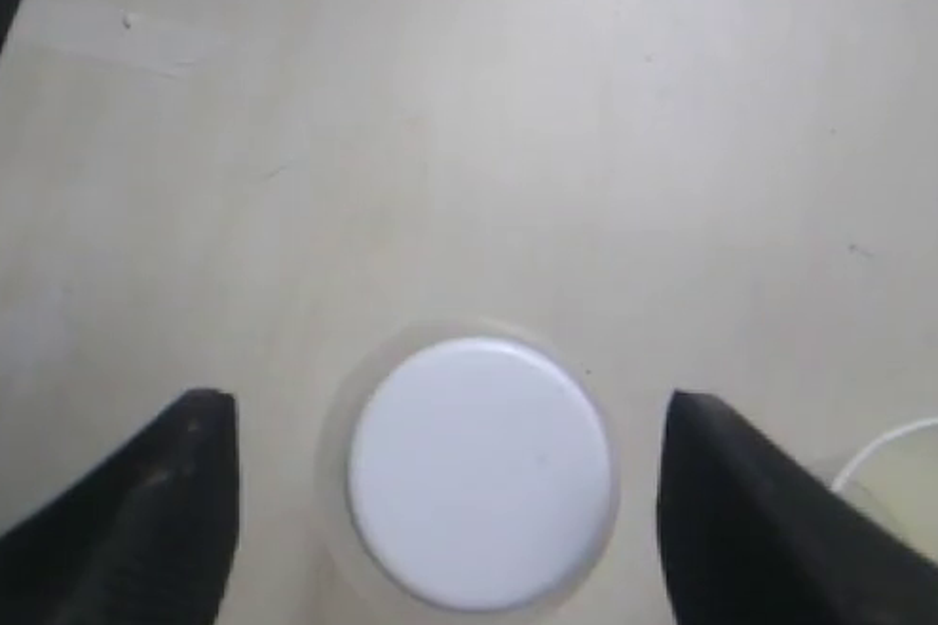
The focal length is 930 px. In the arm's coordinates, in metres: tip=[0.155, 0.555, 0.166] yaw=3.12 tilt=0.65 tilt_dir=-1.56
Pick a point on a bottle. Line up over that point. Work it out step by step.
Bottle: at (483, 470)
Spot straight below the gripper: (455, 460)
Gap right in the image ≈ 0.004 m
Gap up in the image ≈ -0.002 m
Image right, in the arm's axes = (cos(yaw), sin(yaw)) = (cos(3.12), sin(3.12)) = (-1.000, 0.022)
Image up, in the arm's axes = (-sin(yaw), cos(yaw)) = (-0.022, -1.000)
Move = gap right × image right + gap up × image up = 0.004 × (-1.000, 0.022) + (-0.002) × (-0.022, -1.000) = (-0.004, 0.002) m
Goal = tip + move = (0.155, 0.555) + (-0.004, 0.002) = (0.151, 0.557) m
Length of the move = √((-0.004)² + 0.002²) = 0.004 m
Already lined up (within 0.02 m)? 0.004 < 0.02, so yes
